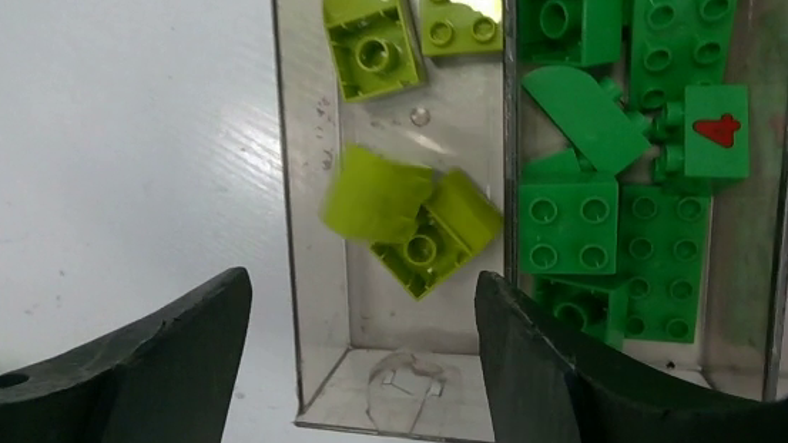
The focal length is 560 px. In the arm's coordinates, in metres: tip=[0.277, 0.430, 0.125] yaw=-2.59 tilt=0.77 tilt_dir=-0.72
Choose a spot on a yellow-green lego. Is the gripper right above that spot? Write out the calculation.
Yellow-green lego: at (364, 13)
Spot straight below the gripper: (422, 231)
Error right in the picture: about -0.023 m
Error up in the picture: about 0.085 m
Picture right, in the arm's axes = (cos(yaw), sin(yaw)) = (cos(-2.59), sin(-2.59)) = (-0.852, -0.524)
Picture up, in the arm's axes = (-sin(yaw), cos(yaw)) = (0.524, -0.852)
Move = error right * picture right + error up * picture up = -0.023 * (-0.852, -0.524) + 0.085 * (0.524, -0.852) = (0.064, -0.060) m
New position = tip + move = (0.277, 0.430) + (0.064, -0.060) = (0.341, 0.370) m
Distance to move = sqrt(0.064^2 + (-0.060)^2) = 0.088 m
Lined up (within 0.02 m)? 0.088 >= 0.02, so no
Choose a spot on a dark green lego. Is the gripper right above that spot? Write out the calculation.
Dark green lego: at (570, 9)
Spot straight below the gripper: (422, 231)
Error right in the picture: about 0.053 m
Error up in the picture: about 0.082 m
Picture right, in the arm's axes = (cos(yaw), sin(yaw)) = (cos(-2.59), sin(-2.59)) = (-0.852, -0.524)
Picture up, in the arm's axes = (-sin(yaw), cos(yaw)) = (0.524, -0.852)
Move = error right * picture right + error up * picture up = 0.053 * (-0.852, -0.524) + 0.082 * (0.524, -0.852) = (-0.002, -0.098) m
New position = tip + move = (0.277, 0.430) + (-0.002, -0.098) = (0.275, 0.332) m
Distance to move = sqrt((-0.002)^2 + (-0.098)^2) = 0.098 m
Lined up (within 0.02 m)? 0.098 >= 0.02, so no
